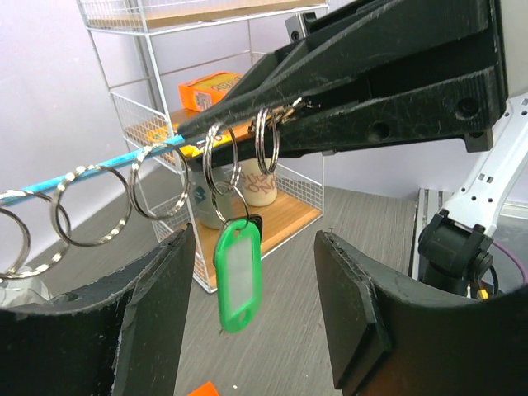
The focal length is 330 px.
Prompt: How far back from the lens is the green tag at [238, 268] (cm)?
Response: Seen from the camera, the green tag at [238, 268] lies at a depth of 12.3cm.

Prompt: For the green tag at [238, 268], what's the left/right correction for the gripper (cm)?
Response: Compared with the fingertips, the green tag at [238, 268] sits off to the side by 0.7cm left.

